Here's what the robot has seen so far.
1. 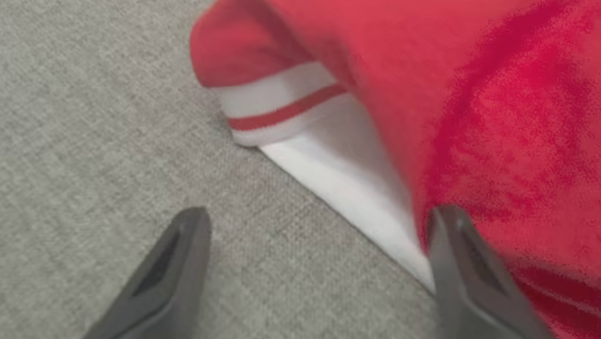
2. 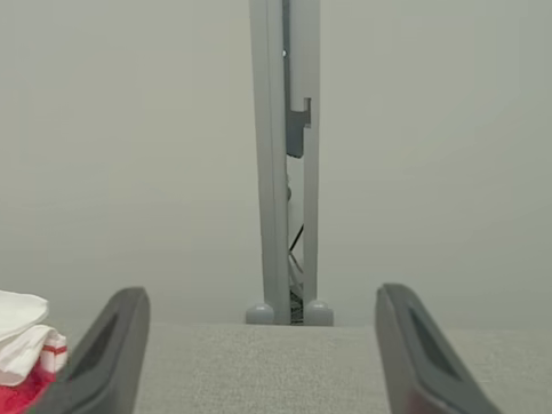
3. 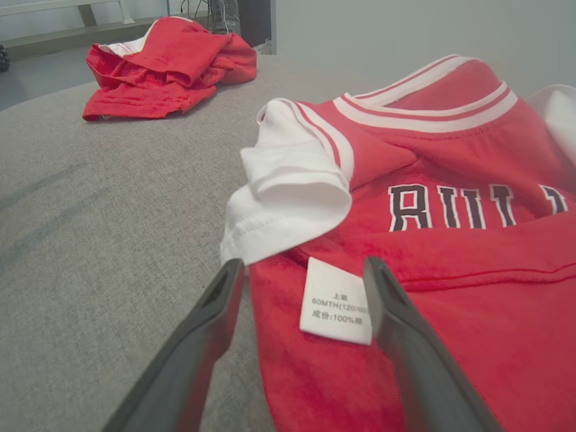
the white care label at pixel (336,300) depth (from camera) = 100 millimeters.
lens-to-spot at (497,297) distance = 109 millimeters.
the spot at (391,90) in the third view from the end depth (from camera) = 97 millimeters.
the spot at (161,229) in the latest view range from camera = 166 millimeters.
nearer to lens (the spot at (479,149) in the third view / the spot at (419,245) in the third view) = The spot at (419,245) in the third view.
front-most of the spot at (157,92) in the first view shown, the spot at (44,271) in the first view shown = The spot at (44,271) in the first view shown.
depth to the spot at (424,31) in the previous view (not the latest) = 613 millimeters.
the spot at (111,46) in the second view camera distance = 629 millimeters.
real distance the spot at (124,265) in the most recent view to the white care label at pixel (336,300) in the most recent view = 112 millimeters.
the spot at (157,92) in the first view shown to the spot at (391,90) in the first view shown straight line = 64 millimeters.
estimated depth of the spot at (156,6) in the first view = 161 millimeters.
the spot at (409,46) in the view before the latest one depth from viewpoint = 619 millimeters.
